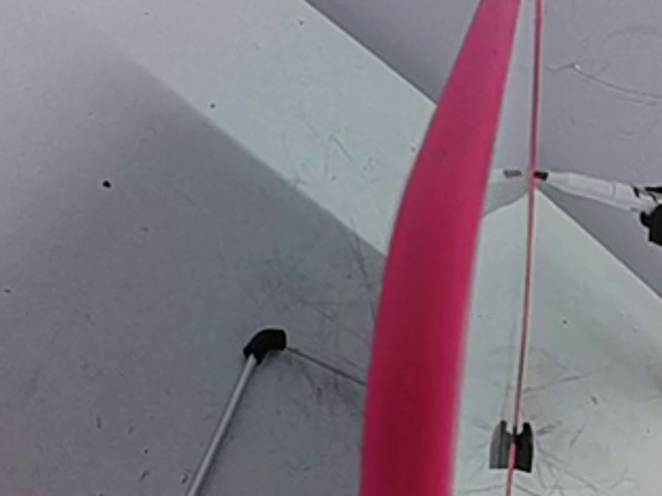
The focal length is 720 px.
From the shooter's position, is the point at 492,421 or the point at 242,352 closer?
the point at 242,352

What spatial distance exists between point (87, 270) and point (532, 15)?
1.592 ft

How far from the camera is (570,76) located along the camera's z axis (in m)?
0.648

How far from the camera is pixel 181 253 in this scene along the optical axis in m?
0.391

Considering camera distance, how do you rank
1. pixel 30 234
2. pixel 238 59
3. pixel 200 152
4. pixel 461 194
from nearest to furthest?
pixel 461 194 < pixel 30 234 < pixel 200 152 < pixel 238 59

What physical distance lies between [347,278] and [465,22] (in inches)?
13.77

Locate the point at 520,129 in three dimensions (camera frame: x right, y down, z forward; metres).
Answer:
(0.188, -0.120, 0.693)

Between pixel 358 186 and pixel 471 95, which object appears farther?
pixel 358 186

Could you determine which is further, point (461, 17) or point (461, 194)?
point (461, 17)

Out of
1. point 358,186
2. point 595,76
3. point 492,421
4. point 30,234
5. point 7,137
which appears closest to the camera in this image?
point 30,234

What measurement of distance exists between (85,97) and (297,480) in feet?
0.883

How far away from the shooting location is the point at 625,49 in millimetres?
615

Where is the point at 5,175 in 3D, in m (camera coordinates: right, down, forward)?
(-0.177, -0.039, 0.361)

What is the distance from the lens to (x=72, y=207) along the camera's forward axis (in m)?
0.372

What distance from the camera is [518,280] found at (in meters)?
0.547

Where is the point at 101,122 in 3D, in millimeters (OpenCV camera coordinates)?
(-143, -77, 427)

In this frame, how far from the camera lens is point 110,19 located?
505mm

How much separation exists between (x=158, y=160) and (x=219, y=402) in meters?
0.166

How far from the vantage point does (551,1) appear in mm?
627

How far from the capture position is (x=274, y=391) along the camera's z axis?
0.361 meters

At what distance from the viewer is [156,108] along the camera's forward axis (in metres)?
0.465

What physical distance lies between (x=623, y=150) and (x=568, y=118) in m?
0.062

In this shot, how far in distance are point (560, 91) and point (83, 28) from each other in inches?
17.24
